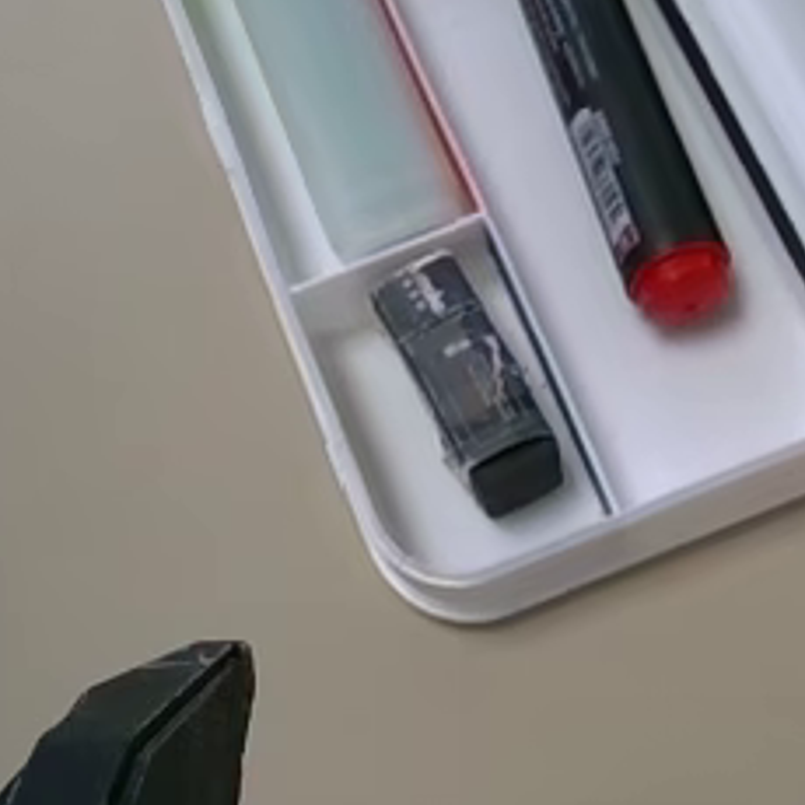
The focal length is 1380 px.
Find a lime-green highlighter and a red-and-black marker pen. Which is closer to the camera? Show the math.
Lime-green highlighter: at (362, 131), depth ≈ 25.4 cm
Red-and-black marker pen: at (656, 218), depth ≈ 22.9 cm
Compare the depths: 22.9 < 25.4
Closer: red-and-black marker pen
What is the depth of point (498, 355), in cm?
22.8
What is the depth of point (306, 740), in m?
0.227
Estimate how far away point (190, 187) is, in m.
0.262
